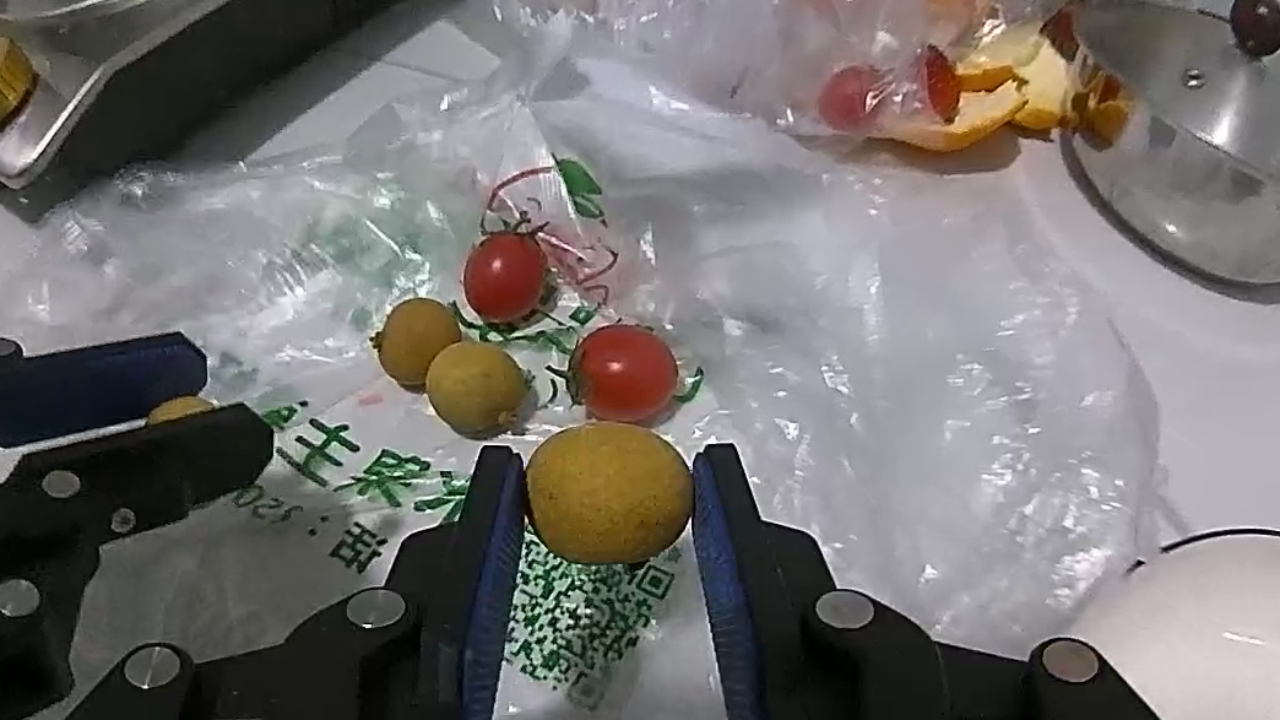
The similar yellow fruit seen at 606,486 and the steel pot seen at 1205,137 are 26 cm apart.
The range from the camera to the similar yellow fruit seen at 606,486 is 11 cm.
